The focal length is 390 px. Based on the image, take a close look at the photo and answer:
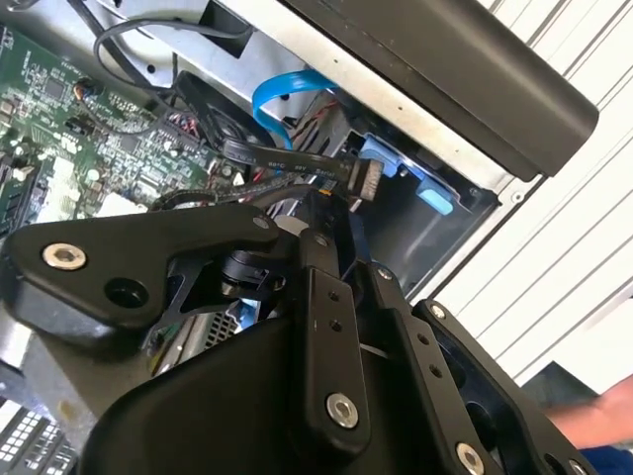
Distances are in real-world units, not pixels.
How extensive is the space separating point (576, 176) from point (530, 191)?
218 millimetres

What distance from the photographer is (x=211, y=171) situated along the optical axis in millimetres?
301

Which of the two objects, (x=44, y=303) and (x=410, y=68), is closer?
(x=44, y=303)

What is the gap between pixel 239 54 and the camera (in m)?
0.20

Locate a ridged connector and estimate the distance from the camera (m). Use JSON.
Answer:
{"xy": [368, 180], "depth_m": 0.135}

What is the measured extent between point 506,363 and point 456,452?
41.2 cm

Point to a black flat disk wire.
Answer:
(288, 161)

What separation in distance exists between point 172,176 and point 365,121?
19.2 centimetres

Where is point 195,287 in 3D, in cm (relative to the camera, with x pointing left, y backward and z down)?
(3.3, -10.7, 1.4)

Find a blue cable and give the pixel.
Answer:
(282, 91)

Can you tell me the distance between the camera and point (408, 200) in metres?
0.24

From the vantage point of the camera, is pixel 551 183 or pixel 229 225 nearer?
pixel 229 225

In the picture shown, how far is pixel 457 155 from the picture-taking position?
150 mm

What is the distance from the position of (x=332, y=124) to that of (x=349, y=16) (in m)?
0.08

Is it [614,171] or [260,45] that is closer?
[260,45]

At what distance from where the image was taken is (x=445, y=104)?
142mm

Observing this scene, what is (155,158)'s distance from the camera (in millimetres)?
297

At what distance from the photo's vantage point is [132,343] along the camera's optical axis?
0.07 m

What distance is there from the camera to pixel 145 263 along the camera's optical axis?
0.08 m

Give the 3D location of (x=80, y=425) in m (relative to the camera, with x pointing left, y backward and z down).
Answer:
(0.037, -0.061, 0.030)
